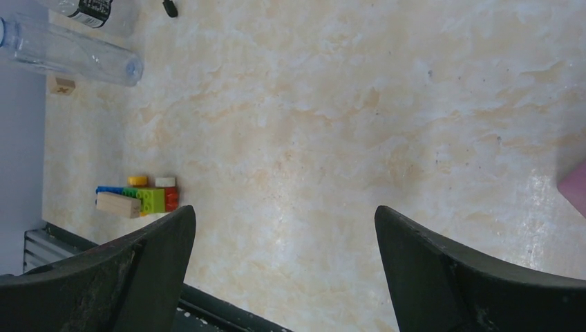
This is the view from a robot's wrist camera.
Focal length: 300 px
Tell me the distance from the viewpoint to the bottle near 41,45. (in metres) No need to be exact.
0.36 m

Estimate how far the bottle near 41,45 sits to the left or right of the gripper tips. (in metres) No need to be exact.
Left: 0.30 m

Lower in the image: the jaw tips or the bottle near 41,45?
The jaw tips

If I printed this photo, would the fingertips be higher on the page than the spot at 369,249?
Yes

